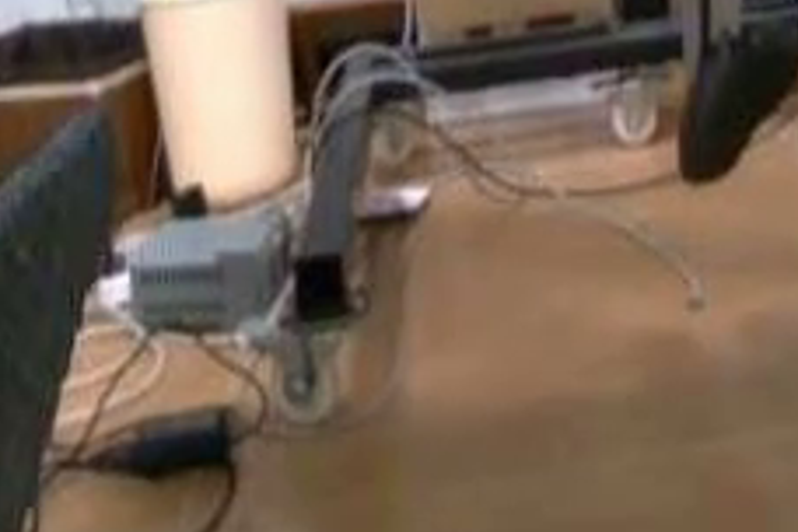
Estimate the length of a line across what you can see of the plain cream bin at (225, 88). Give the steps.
Physical span ≈ 20.4 cm
Edge pixels: (159, 100), (287, 78)
Apparent span = √((287 - 159)² + (100 - 78)²) = 130 px
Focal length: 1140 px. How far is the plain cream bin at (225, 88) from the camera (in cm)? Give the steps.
Distance from the camera = focal length × physical span / apparent span = 1140 × 20.4 / 130 = 178.9 cm
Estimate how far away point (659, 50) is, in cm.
181.8
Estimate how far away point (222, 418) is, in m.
1.167
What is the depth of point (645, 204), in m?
1.624
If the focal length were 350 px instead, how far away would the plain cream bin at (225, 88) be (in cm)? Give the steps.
Distance from the camera = focal length × physical span / apparent span = 350 × 20.4 / 130 = 54.9 cm
